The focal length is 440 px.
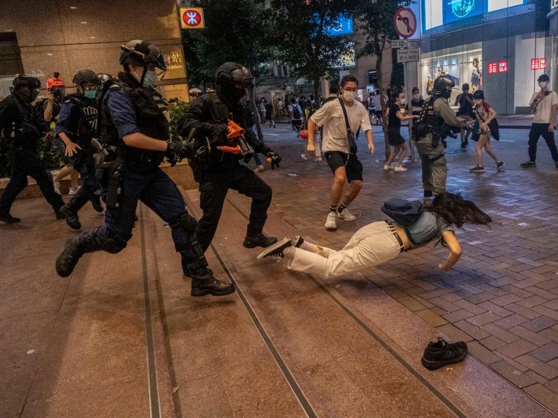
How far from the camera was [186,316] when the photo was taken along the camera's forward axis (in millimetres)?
3503

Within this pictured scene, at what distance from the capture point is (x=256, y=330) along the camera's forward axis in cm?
321

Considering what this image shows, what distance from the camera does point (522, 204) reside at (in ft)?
19.7

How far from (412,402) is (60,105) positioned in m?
6.62

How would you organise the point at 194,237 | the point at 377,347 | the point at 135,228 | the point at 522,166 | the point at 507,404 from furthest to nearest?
the point at 522,166 → the point at 135,228 → the point at 194,237 → the point at 377,347 → the point at 507,404

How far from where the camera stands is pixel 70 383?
109 inches

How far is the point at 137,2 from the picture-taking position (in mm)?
12226

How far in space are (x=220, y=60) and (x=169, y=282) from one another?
1614 cm

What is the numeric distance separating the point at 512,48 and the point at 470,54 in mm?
2724

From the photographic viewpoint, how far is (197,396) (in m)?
2.56

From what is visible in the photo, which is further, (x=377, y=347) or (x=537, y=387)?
(x=377, y=347)

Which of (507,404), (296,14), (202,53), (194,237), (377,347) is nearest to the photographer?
(507,404)

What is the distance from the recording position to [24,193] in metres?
8.60

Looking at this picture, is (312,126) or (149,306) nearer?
(149,306)

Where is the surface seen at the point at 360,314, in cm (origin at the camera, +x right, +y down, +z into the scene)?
(62, 80, 332)

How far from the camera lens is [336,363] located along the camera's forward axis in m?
2.76

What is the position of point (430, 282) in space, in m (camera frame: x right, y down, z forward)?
(1.33, 0.65, 3.81)

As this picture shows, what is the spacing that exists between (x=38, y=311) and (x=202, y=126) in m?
2.07

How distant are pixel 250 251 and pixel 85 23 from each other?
1005 centimetres

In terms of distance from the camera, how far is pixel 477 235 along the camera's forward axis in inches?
193

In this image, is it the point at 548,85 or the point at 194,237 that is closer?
the point at 194,237

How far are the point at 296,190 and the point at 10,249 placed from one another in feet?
15.2

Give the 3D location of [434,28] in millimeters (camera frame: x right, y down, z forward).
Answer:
(8955, -10388, 24929)
